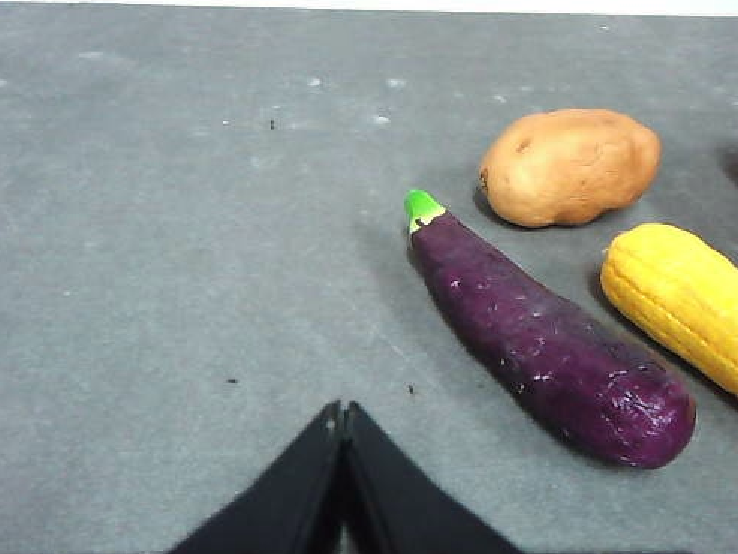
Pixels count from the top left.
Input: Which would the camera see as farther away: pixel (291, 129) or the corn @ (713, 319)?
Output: pixel (291, 129)
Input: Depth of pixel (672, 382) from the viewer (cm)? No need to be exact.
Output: approx. 23 centimetres
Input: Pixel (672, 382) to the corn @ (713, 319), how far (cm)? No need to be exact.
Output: approx. 5 centimetres
